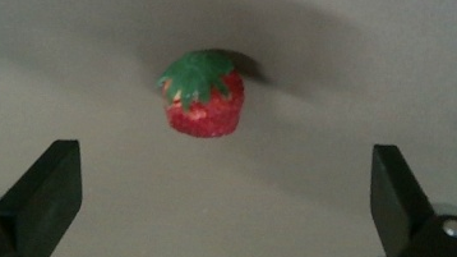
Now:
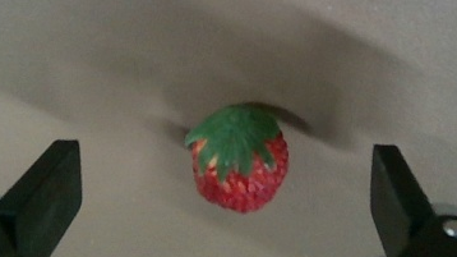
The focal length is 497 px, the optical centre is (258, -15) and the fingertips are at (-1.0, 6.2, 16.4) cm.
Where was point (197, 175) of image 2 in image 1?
[166, 110]
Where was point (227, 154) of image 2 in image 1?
[188, 88]
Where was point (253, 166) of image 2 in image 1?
[210, 96]
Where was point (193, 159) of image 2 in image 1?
[163, 99]
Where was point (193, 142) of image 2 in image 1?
[162, 83]
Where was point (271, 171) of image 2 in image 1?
[226, 100]
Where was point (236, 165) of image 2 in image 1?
[196, 96]
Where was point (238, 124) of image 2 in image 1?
[197, 64]
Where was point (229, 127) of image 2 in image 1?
[189, 66]
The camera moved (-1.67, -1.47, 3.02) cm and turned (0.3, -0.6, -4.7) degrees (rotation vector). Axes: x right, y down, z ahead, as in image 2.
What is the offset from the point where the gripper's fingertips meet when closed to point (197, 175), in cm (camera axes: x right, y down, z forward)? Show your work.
In image 1: (166, 110)
Lens distortion: small
Without the rotation = (166, 110) rotated by (-0.3, 0.6, 4.7) degrees = (161, 105)
Shift in y = 105 − 175 = -70 px
Pixels from centre = 105 − (-15) = 120 px
Depth = (focal length × move down − pixels from centre × move ahead) ÷ shift = (497 × (-1.47) − 120 × 3.02) ÷ (-70) = (-730.59 − 362.4) ÷ (-70) = -1092.99 ÷ (-70) = 15.6 cm
Right of the camera = (x − centre x) × depth ÷ focal length = (197 − 258) × 15.6 ÷ 497 = -1.9 cm
Down from the camera = (y − centre y) × depth ÷ focal length = (175 − (-15)) × 15.6 ÷ 497 = 6.0 cm
From the fingertips = (right, down, depth) − fingertips = (-1.9, 6.0, 15.6) − (-1.0, 6.2, 16.4) = (-0.9, -0.2, -0.8) cm
Would closing now pinch that exact spot? yes
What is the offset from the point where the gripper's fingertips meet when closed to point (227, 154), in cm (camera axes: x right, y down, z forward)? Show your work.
In image 1: (188, 88)
Lens distortion: small
Without the rotation = (188, 88) rotated by (-0.3, 0.6, 4.7) degrees = (185, 85)
Shift in y = 85 − 154 = -69 px
Pixels from centre = 85 − (-15) = 100 px
Depth = (focal length × move down − pixels from centre × move ahead) ÷ shift = (497 × (-1.47) − 100 × 3.02) ÷ (-69) = (-730.59 − 302) ÷ (-69) = -1032.59 ÷ (-69) = 15.0 cm
Right of the camera = (x − centre x) × depth ÷ focal length = (227 − 258) × 15.0 ÷ 497 = -0.9 cm
Down from the camera = (y − centre y) × depth ÷ focal length = (154 − (-15)) × 15.0 ÷ 497 = 5.1 cm
From the fingertips = (right, down, depth) − fingertips = (-0.9, 5.1, 15.0) − (-1.0, 6.2, 16.4) = (0.1, -1.1, -1.4) cm
Would closing now pinch that exact spot? maybe
